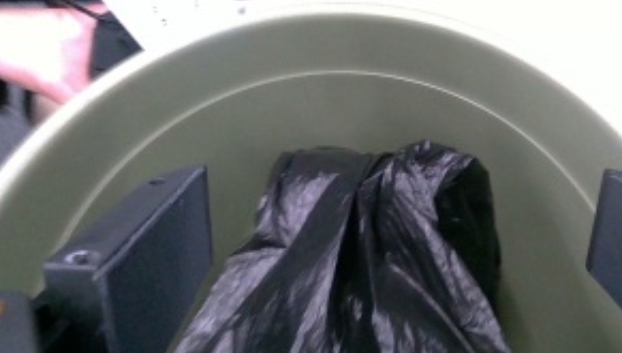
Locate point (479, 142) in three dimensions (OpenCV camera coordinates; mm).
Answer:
(74, -15, 198)

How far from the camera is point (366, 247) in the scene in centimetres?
12.7

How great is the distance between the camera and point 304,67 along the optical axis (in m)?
0.197

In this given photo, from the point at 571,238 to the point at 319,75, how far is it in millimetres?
122

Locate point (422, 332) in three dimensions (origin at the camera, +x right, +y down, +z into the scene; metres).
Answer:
(0.027, 0.037, 0.110)

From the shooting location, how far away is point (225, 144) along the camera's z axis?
0.685 feet

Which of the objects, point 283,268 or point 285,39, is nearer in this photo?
point 283,268

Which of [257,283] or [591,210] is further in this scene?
[591,210]

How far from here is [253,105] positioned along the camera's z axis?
20.4 cm

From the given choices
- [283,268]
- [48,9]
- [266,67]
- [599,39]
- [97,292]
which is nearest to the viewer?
[97,292]

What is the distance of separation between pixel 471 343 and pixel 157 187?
0.278 feet

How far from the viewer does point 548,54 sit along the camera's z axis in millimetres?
425

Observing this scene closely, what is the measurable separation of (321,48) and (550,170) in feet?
0.342

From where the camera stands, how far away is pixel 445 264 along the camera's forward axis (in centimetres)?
12.8

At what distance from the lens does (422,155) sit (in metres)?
0.150

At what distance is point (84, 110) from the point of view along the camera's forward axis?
0.159 m

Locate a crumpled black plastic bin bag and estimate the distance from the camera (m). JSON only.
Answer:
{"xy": [362, 292], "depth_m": 0.119}

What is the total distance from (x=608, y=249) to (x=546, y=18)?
44.1cm
